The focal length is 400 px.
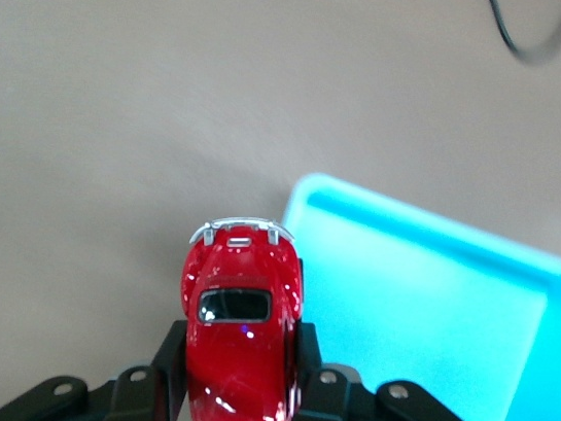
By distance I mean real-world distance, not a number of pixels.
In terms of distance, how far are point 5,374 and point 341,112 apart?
0.332 metres

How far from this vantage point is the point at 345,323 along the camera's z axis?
0.317 metres

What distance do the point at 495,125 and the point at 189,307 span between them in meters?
0.289

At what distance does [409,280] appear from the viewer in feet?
1.042

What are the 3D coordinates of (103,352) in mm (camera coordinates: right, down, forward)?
(-138, 111, 309)

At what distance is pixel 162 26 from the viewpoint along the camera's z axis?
0.302m

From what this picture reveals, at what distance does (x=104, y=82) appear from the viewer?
302 millimetres

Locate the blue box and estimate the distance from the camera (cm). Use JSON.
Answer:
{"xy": [434, 313], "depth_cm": 31.9}

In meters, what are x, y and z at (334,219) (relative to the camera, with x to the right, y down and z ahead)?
(0.042, 0.007, 0.313)

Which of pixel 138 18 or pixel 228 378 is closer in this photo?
pixel 228 378

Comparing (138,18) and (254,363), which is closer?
(254,363)

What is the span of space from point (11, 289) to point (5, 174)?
90mm

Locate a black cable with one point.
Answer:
(502,25)

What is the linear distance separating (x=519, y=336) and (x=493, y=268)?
2.37 inches

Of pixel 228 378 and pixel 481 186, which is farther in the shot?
pixel 481 186

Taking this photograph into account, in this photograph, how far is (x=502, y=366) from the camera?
1.058 ft

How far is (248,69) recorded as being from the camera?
30.6cm

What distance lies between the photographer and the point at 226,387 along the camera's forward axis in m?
0.131

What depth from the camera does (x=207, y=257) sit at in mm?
148

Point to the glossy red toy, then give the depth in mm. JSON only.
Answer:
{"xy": [241, 339], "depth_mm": 130}
